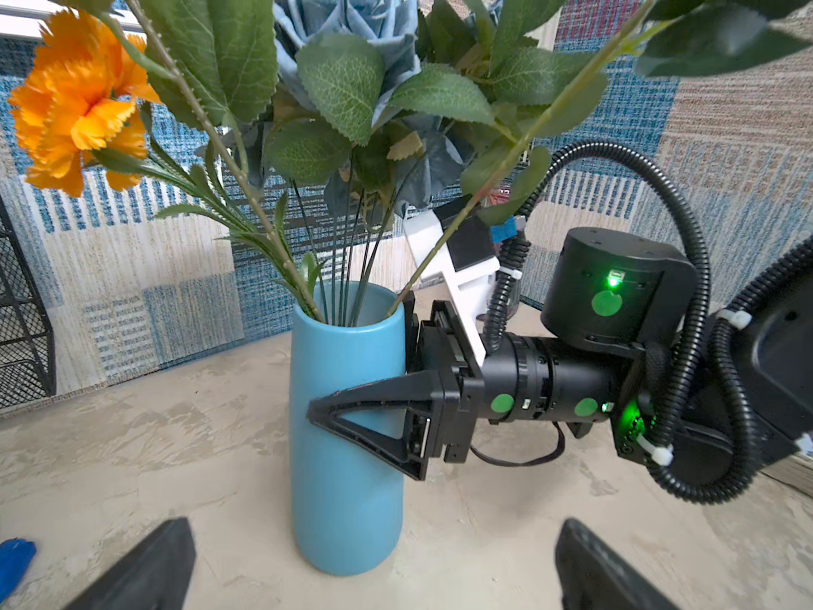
Vertical direction in the photo, the light-blue vase at (x=348, y=511) to the orange flower at (x=81, y=98): up.
From the camera's view, the hand is located, with respect to the light-blue vase at (x=348, y=511), on the right.
The gripper is, relative to the orange flower at (x=81, y=98) in this image, on the right.
the orange flower at (x=81, y=98) is the destination; in depth from the camera, the light-blue vase at (x=348, y=511) goes closer
